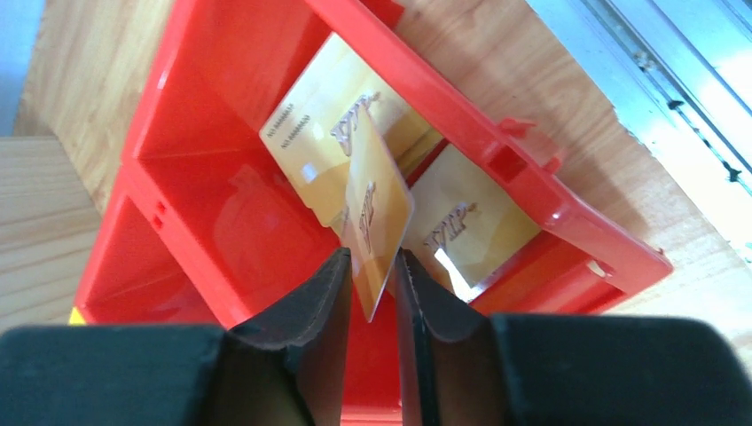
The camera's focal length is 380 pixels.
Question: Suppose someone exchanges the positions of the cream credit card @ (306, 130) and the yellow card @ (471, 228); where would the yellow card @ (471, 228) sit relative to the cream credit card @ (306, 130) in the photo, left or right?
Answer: left

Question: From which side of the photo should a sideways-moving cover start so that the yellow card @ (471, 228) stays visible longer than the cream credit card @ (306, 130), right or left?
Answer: left

